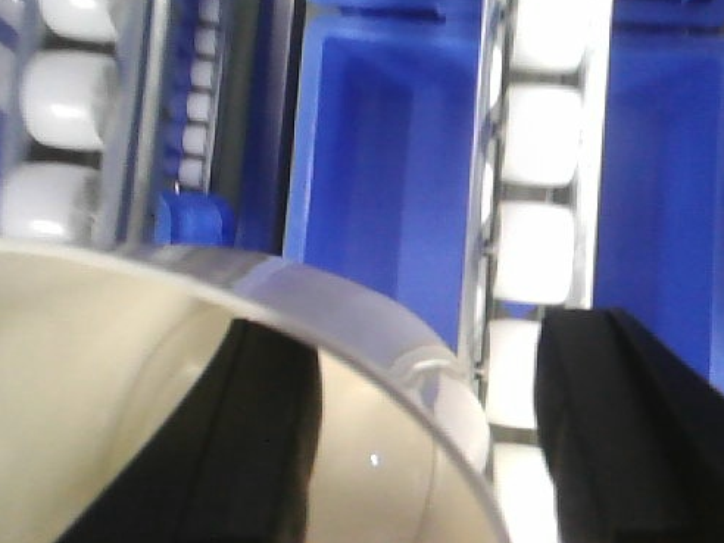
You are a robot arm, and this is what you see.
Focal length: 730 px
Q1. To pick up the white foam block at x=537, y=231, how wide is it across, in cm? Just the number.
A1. 2.4

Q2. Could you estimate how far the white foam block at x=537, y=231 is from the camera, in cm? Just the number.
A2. 22.6

